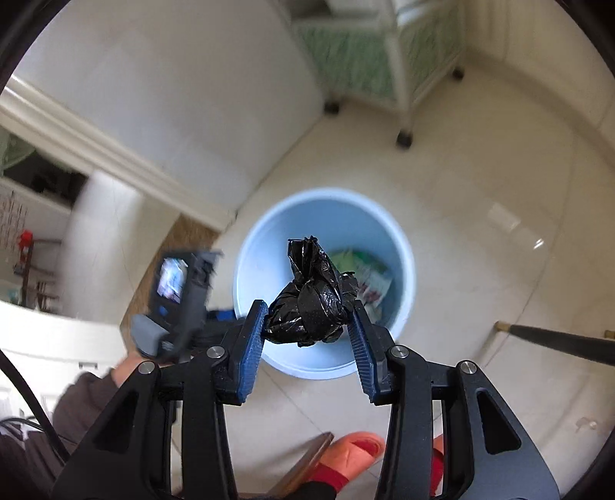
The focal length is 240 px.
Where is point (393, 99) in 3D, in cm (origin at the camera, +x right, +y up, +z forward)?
(22.2, 37.2, 48.4)

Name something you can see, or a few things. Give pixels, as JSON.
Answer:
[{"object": "dark sleeve", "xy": [77, 408]}, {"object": "dark chair leg", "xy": [557, 340]}, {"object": "orange slipper", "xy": [346, 458]}, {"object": "crumpled black plastic bag", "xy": [311, 304]}]

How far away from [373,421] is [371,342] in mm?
529

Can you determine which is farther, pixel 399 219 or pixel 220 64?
pixel 399 219

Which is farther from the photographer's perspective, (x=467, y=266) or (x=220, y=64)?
(x=467, y=266)

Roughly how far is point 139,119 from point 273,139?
40.7 cm

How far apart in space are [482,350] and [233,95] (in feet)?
2.782

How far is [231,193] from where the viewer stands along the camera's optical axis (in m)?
0.686

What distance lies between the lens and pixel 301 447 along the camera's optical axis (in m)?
0.469

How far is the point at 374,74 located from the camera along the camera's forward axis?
1.441ft

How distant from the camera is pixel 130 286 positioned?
91.1 centimetres

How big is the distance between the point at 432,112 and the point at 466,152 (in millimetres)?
181

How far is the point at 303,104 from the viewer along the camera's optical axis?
0.646m

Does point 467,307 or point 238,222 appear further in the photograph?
point 238,222

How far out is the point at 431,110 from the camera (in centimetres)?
59.4

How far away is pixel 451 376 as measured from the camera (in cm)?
6.5

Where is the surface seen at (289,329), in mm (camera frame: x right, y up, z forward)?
(-7, -37, 103)

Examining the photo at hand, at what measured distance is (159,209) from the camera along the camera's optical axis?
92.3 centimetres
